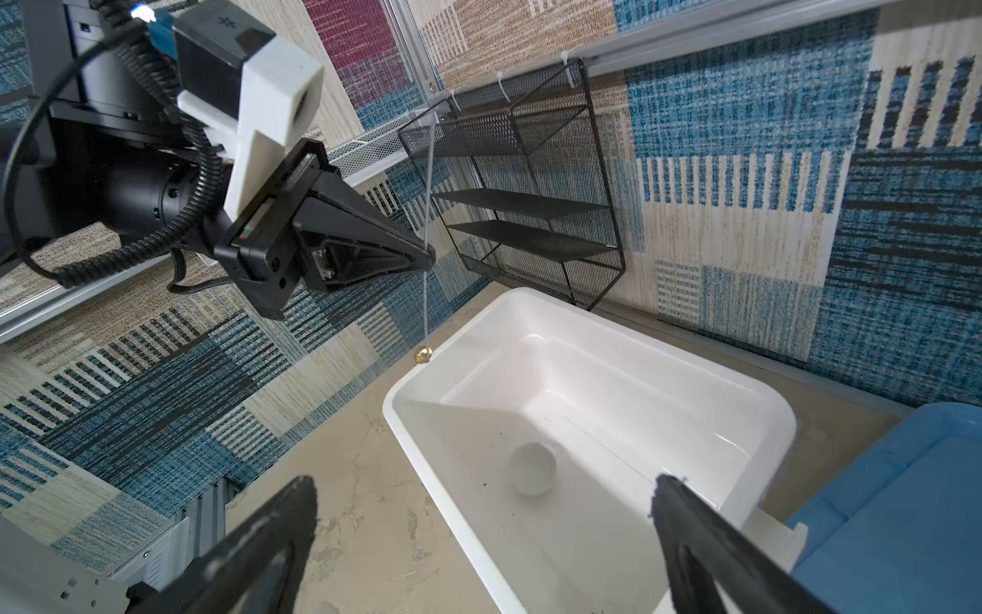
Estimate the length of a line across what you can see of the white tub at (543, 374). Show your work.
True size ≈ 23.5 cm
Edges: (466, 553), (679, 348)
Size in the image = √((679 − 466)² + (553 − 348)²) = 296 px
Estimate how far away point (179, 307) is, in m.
0.582
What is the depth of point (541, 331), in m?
0.480
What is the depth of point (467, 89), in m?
0.594
